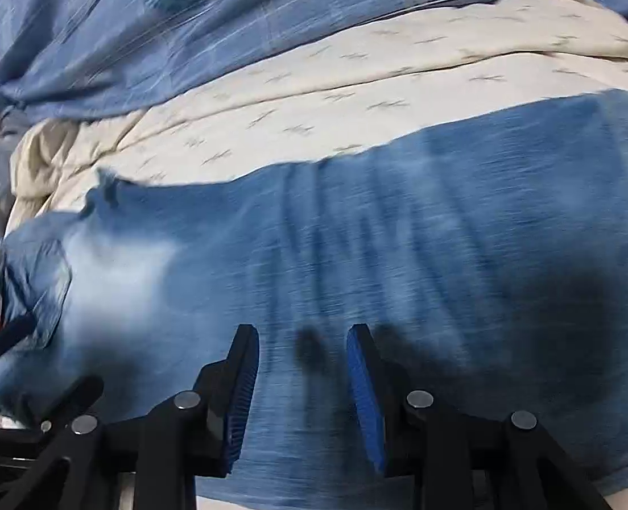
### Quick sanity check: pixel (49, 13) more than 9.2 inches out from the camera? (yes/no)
Yes

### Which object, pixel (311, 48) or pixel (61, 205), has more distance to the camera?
It's pixel (61, 205).

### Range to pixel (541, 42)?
6.9 inches, roughly.

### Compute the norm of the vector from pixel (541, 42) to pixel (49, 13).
Roughly 27.0 inches in a straight line.

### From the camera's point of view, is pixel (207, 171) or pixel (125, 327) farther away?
That's pixel (207, 171).

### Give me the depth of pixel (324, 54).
About 11.3 inches from the camera.

